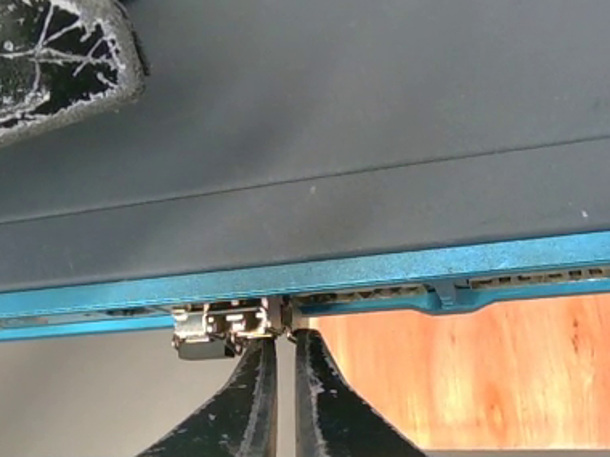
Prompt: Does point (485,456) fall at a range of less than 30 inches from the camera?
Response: Yes

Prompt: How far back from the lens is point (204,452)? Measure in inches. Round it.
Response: 3

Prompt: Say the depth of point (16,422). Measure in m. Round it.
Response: 0.46

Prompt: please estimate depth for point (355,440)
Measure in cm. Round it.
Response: 9

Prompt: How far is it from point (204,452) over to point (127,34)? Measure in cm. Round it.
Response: 6

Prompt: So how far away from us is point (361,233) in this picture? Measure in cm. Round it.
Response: 11

